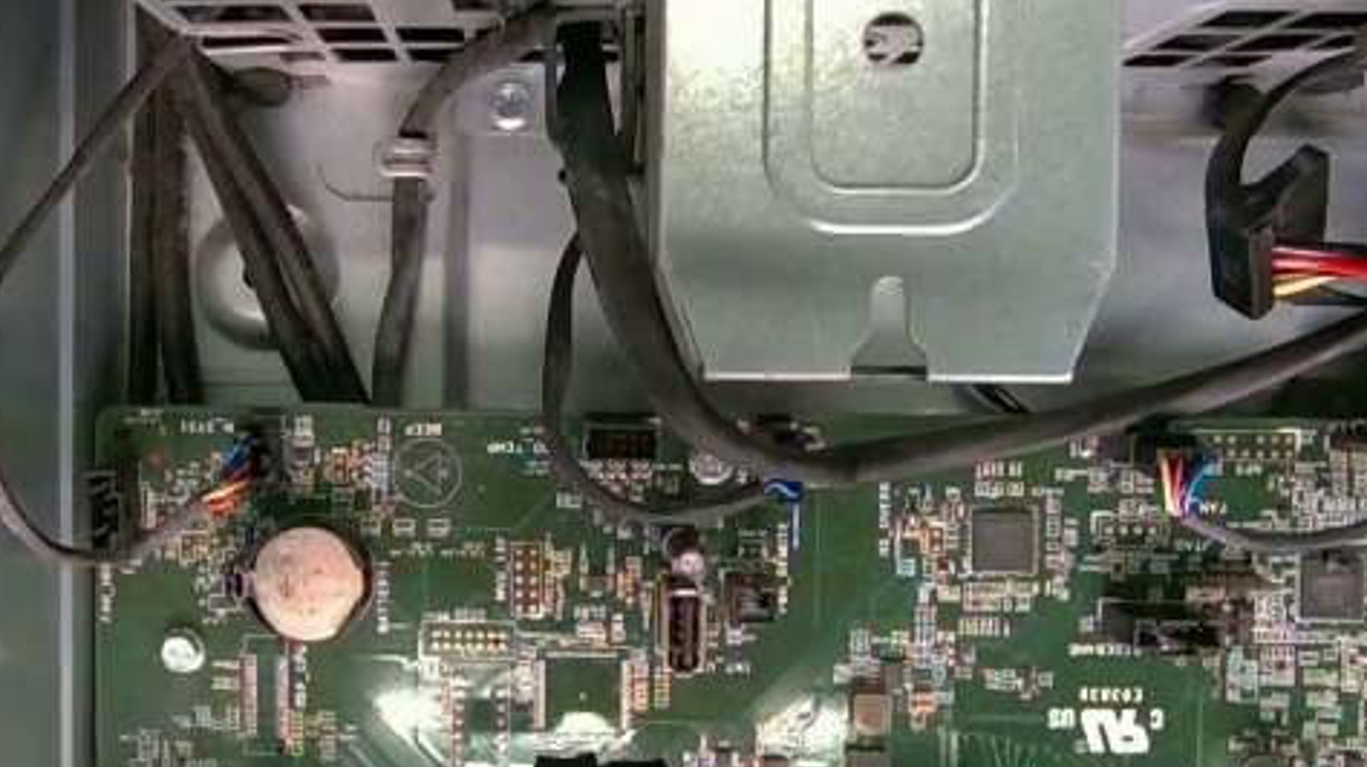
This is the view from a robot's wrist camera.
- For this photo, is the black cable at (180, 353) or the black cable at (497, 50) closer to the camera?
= black cable at (497, 50)
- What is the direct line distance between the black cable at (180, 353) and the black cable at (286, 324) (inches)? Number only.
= 1
